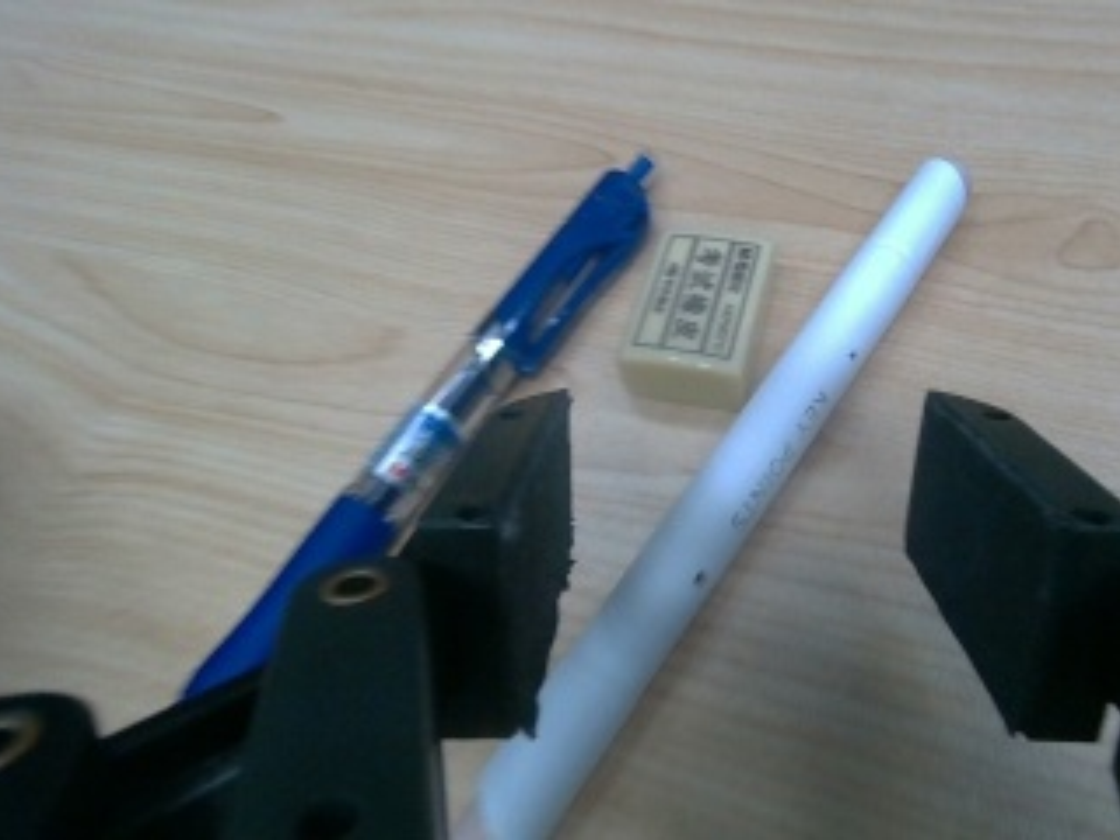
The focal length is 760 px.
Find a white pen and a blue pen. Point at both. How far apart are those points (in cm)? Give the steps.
White pen: pixel (785, 435), depth ≈ 12.6 cm
Blue pen: pixel (505, 358), depth ≈ 14.3 cm
Offset across the image ≈ 5.2 cm
Depth offset = 14.3 - 12.6 = 1.7 cm
Straight-line distance = √(offset across the image² + depth offset²) = √(5.2² + 1.7²) = 5.5 cm
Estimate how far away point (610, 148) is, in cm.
18.2
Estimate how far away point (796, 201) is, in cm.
16.6
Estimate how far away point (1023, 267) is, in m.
0.149
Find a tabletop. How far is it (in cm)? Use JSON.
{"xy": [190, 211], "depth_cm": 18.8}
